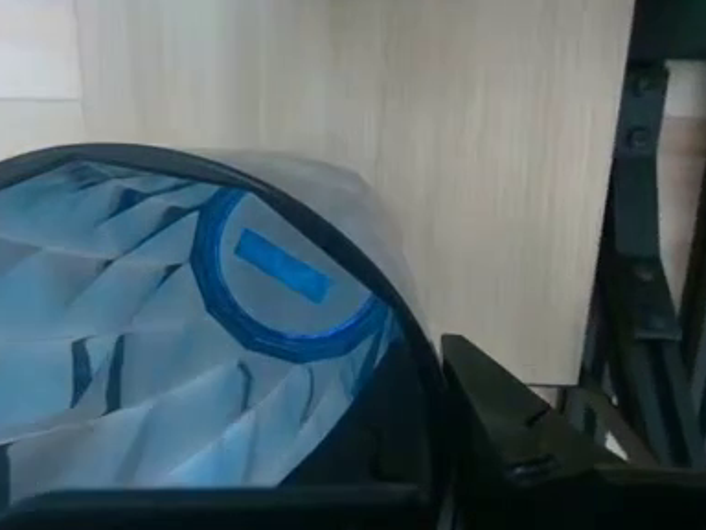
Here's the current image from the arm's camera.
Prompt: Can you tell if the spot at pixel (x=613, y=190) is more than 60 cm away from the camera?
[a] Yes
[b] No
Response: b

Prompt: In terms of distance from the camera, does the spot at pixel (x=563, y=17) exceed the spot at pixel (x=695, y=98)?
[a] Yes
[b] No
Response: b

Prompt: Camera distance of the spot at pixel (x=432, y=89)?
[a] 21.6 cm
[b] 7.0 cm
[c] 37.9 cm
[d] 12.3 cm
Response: a

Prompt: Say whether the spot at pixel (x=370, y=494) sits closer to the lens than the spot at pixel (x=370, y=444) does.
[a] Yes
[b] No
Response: a

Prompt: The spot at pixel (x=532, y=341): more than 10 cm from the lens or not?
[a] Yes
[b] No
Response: a

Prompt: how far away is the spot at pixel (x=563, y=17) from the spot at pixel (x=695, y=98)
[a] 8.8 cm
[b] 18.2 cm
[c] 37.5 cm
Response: a

